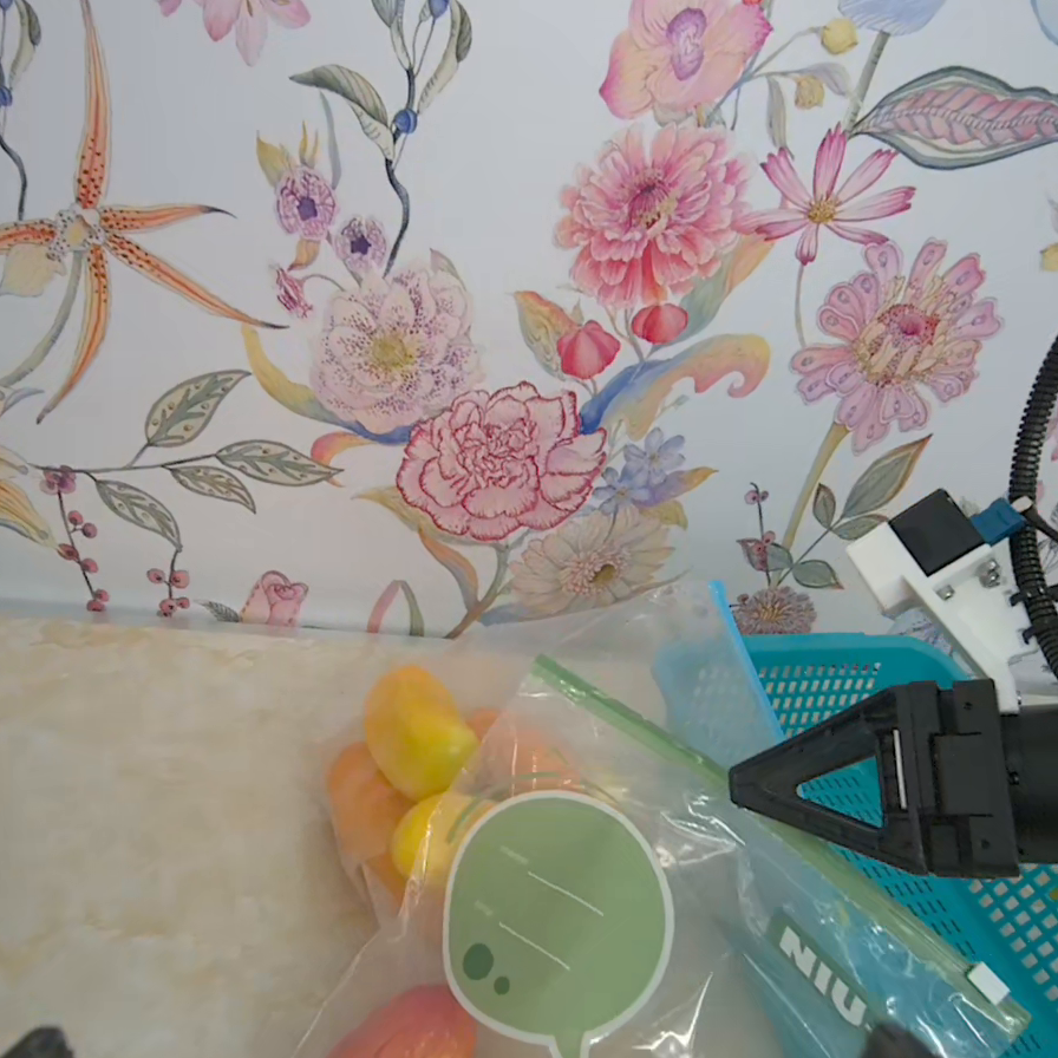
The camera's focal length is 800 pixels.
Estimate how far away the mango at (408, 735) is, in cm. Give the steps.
Real size: about 5.5 cm
Opposite edges: (373, 757), (456, 707)
Apparent size = sqrt((456 - 373)^2 + (757 - 707)^2) = 97 px
Distance from the camera = focal length * real size / apparent size = 800 * 5.5 / 97 = 45.4 cm
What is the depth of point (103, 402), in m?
0.540
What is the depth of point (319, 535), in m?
0.621
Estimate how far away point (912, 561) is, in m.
0.317
